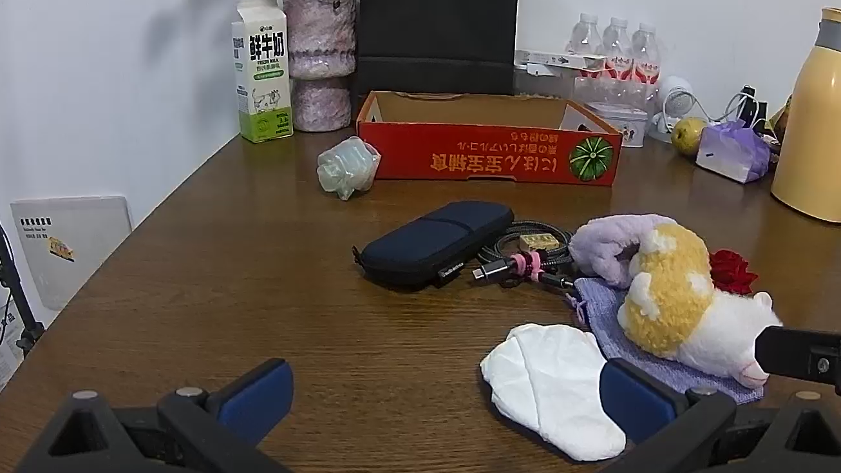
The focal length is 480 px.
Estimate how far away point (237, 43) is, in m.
0.66
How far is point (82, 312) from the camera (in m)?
0.30
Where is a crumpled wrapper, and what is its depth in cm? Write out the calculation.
Position in the image: (346, 166)
Opposite edges: (319, 183), (378, 153)
Apparent span = √((378 - 319)² + (183 - 153)²) = 66 px
Physical span ≈ 7.2 cm
Depth = focal length × physical span / apparent span = 480 × 7.2 / 66 = 52.4 cm
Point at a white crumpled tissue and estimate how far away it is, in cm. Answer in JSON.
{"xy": [552, 385], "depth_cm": 26.1}
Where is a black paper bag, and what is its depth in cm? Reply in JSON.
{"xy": [440, 15], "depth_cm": 69.8}
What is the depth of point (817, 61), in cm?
49.9
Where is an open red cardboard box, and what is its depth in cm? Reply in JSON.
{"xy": [488, 153], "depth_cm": 56.2}
